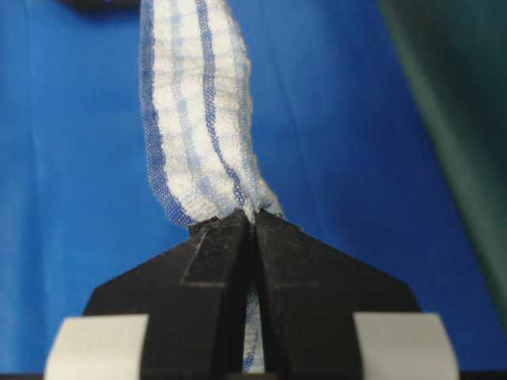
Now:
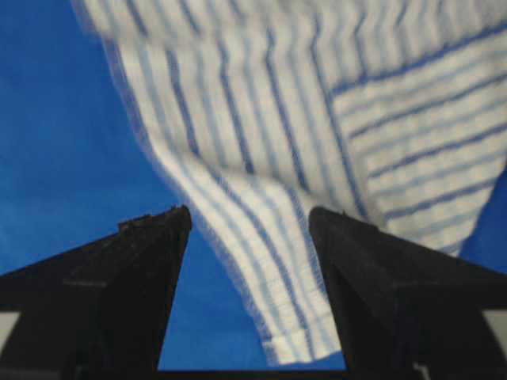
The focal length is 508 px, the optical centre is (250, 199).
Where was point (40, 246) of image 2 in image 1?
out of view
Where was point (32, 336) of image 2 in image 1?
on the gripper
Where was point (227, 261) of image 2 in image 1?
out of view
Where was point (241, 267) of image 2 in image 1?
out of view
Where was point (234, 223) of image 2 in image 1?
out of view
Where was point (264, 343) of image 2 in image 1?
out of view
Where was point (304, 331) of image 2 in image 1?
out of view
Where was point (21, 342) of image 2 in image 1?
on the gripper
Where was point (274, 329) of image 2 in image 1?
out of view
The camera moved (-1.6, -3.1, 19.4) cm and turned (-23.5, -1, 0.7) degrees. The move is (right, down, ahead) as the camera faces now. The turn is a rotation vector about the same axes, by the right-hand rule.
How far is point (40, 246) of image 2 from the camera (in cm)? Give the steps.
Match in image 1: out of view, so can't triangulate
Depth by eye ≈ 27.7 cm
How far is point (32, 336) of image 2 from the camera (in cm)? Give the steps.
Match in image 1: it moves with the camera, so can't triangulate
Depth by eye ≈ 6.8 cm
